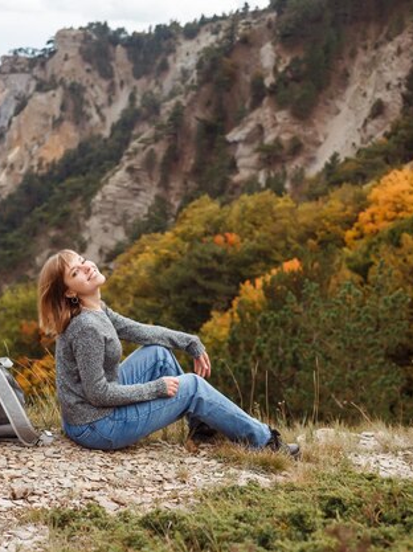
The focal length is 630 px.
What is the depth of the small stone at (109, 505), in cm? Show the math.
Edge pixels: (96, 496), (117, 510)
Real size ≈ 15.1 cm
Size in the image = √((117 − 96)² + (510 − 496)²) = 25 px
Distance = focal length × real size / size in the image = 630 × 15.1 / 25 = 380.5 cm
